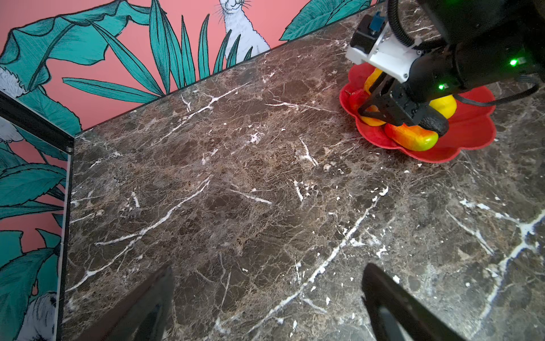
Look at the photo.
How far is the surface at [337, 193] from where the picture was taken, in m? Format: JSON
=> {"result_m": 0.34}
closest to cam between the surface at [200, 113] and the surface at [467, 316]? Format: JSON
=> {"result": "surface at [467, 316]"}
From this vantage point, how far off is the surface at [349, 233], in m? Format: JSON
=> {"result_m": 0.31}
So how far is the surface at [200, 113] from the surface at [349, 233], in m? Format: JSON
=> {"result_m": 0.41}
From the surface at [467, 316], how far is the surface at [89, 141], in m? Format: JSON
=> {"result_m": 0.77}
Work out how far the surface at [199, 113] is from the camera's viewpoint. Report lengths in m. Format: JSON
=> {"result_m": 0.47}
